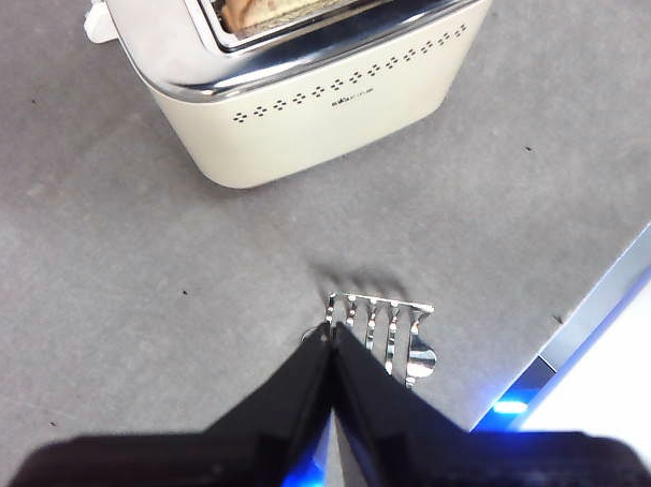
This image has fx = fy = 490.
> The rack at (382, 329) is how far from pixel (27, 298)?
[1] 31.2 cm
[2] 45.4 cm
1
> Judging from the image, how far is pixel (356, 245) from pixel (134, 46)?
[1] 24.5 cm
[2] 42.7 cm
1
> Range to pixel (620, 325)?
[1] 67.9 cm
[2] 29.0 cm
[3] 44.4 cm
3
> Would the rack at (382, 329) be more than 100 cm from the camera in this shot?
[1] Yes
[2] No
2
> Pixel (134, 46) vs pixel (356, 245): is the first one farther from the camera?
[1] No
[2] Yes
1
